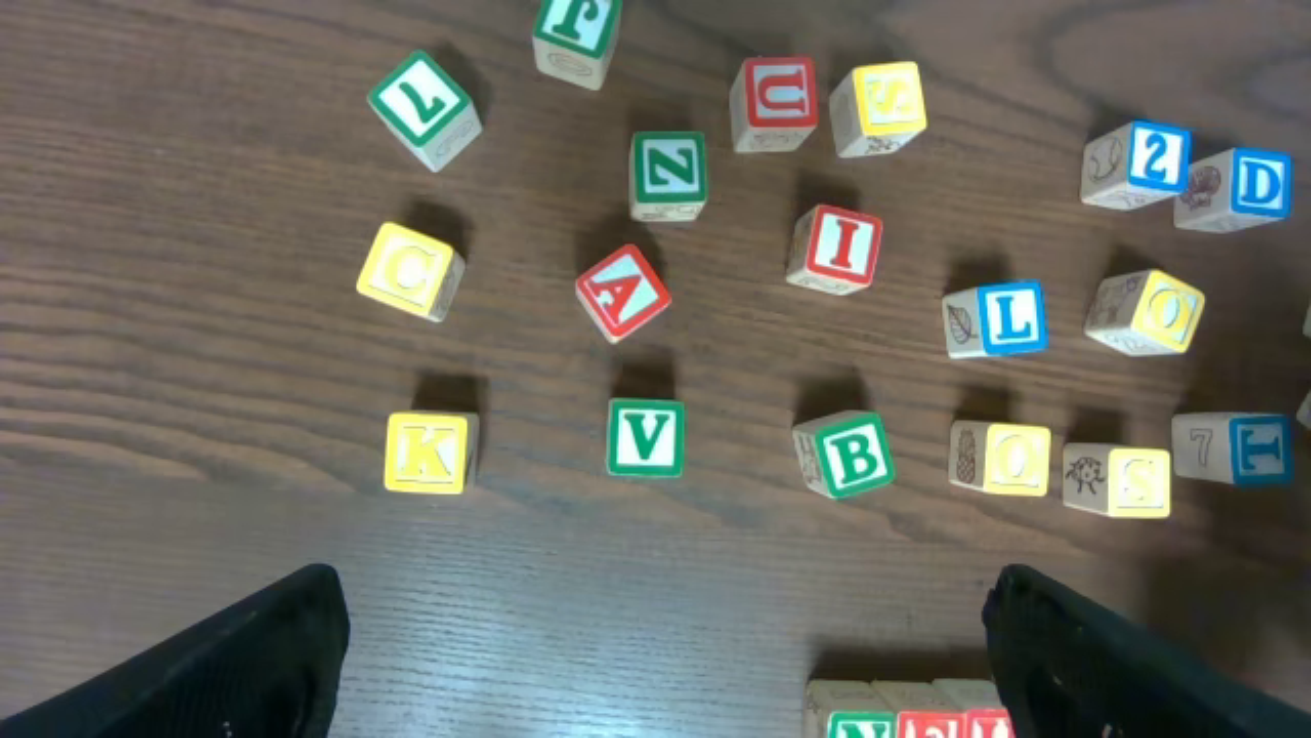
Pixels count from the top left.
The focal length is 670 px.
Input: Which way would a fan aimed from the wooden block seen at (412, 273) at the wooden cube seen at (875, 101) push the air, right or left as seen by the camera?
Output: right
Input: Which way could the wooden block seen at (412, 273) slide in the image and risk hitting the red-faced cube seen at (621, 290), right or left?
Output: right
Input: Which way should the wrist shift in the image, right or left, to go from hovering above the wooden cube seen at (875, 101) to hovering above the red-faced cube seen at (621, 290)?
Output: left
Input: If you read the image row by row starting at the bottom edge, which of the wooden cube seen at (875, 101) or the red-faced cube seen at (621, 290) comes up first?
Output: the red-faced cube
